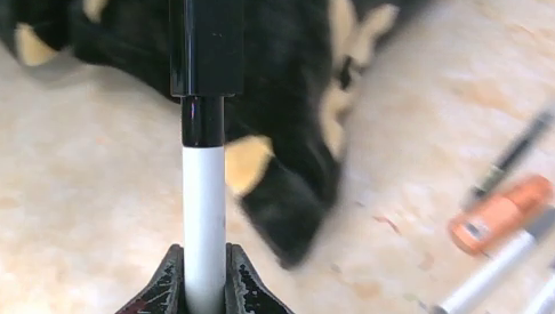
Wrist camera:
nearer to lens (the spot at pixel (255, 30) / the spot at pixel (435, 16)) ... spot at pixel (255, 30)
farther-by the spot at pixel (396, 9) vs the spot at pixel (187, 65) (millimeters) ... 367
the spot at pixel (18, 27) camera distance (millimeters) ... 472
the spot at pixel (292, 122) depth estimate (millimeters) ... 343
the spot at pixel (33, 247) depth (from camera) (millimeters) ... 394
